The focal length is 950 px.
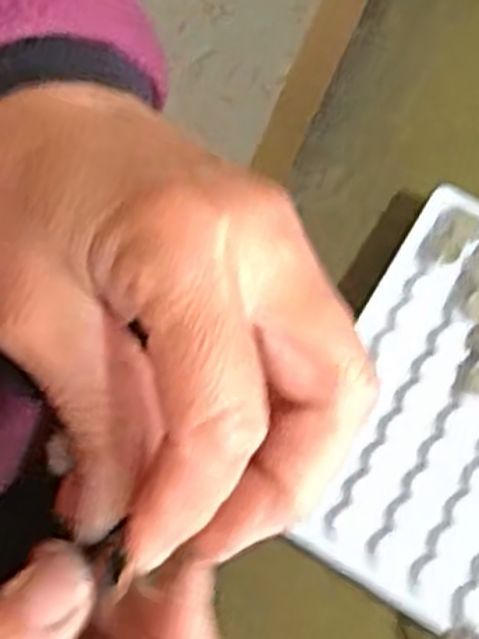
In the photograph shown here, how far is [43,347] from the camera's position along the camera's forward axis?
0.235m

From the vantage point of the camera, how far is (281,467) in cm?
23.7

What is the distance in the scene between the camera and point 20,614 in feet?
0.781

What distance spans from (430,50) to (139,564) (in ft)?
0.758

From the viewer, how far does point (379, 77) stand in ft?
1.191

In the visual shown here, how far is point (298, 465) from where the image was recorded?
0.774ft

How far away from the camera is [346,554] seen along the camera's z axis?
319 mm

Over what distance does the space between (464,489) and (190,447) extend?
5.49 inches

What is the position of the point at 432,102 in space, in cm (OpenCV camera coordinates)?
(7.6, -8.6, 36.2)

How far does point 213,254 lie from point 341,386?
0.048m

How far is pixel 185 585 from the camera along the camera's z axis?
24.5 centimetres

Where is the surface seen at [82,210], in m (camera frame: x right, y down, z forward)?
(-0.035, -0.025, 0.218)

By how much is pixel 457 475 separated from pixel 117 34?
0.180 m

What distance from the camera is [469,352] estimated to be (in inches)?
12.83

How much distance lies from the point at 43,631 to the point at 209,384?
0.074 meters

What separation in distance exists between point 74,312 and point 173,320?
0.033 meters

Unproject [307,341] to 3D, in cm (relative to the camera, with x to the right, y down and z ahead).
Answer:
(1.7, 0.5, 23.1)

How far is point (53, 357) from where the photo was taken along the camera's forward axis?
235 millimetres
